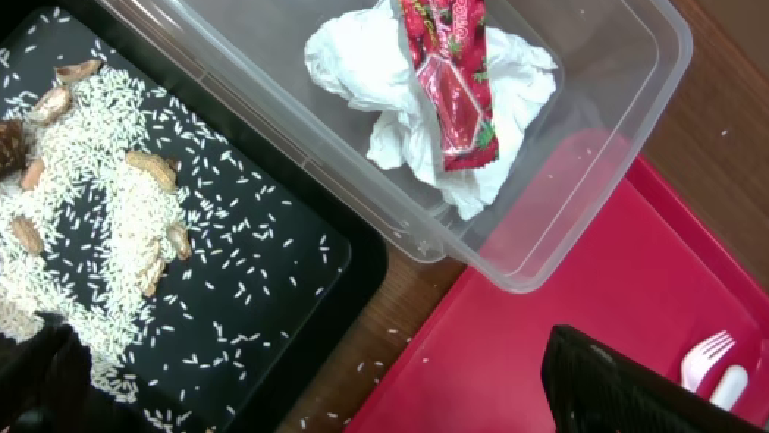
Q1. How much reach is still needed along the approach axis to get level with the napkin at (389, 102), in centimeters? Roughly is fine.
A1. I'd say 21 cm.

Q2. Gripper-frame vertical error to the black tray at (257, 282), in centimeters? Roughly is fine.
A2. Move the gripper 12 cm down.

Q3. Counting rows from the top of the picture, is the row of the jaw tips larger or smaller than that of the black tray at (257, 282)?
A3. The row number is larger for the jaw tips.

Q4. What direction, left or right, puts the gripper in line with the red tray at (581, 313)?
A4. I'd say right.

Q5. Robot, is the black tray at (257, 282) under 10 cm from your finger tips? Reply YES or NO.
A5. NO

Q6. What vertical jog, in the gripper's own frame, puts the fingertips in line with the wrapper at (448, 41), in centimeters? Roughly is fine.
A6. The up/down move of the end effector in its own frame that lines it up with the wrapper at (448, 41) is 2 cm up.

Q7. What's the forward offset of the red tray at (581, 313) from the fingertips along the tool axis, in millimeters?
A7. About 215 mm.

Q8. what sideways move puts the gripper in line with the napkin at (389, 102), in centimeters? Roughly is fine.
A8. Something like 4 cm to the right.

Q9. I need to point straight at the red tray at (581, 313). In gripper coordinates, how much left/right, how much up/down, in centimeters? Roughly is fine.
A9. The gripper should go 21 cm to the right and 18 cm down.

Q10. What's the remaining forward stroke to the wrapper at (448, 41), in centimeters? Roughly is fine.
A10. 22 cm along the approach axis.

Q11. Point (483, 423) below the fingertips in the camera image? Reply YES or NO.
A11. YES.

